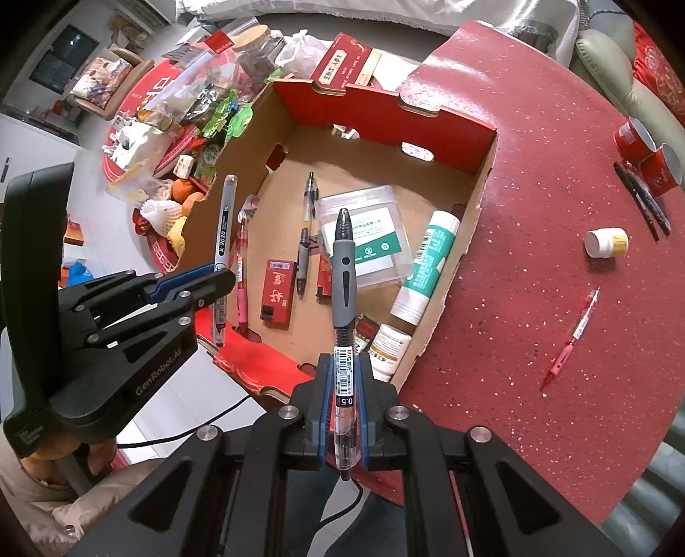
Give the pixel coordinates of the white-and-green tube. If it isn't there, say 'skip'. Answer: (x=424, y=265)
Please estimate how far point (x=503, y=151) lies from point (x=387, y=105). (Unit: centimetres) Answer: 15.8 centimeters
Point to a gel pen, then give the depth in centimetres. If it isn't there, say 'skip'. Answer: (x=344, y=300), 11.6 centimeters
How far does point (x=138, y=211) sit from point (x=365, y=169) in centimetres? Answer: 70.3 centimeters
